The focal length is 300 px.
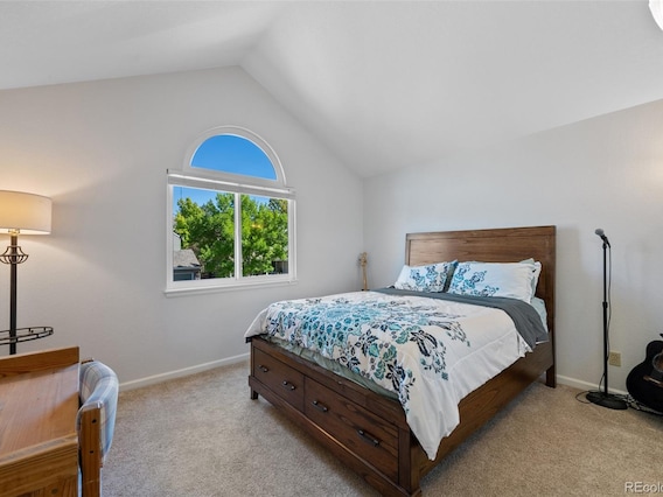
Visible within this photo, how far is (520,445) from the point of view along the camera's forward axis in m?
1.87

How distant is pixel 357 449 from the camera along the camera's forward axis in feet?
5.18

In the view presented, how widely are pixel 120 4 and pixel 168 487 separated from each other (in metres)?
2.73

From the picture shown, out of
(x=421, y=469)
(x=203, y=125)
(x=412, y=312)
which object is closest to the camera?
(x=421, y=469)

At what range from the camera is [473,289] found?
280 cm

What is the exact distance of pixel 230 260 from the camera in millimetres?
3421

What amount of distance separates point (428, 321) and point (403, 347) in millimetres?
412

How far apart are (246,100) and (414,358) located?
10.8ft

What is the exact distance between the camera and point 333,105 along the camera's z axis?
11.3 feet

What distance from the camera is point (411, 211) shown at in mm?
4034

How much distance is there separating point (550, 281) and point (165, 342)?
3616mm

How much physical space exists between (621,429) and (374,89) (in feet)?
10.9

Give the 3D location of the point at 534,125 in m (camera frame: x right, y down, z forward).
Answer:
(1.91, -1.16, 2.88)

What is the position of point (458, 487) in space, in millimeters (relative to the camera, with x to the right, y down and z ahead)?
(639, 1207, 1533)

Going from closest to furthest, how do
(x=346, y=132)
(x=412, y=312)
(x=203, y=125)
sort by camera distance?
(x=412, y=312)
(x=203, y=125)
(x=346, y=132)

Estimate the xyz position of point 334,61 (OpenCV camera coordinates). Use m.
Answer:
(0.03, -1.79, 2.88)

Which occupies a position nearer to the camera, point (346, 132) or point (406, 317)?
point (406, 317)

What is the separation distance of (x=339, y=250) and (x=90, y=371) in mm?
3427

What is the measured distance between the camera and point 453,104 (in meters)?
2.93

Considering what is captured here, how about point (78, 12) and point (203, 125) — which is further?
point (203, 125)

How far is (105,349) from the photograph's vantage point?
8.32ft

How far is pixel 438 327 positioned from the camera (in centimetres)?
168

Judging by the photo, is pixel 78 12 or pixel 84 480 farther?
pixel 78 12
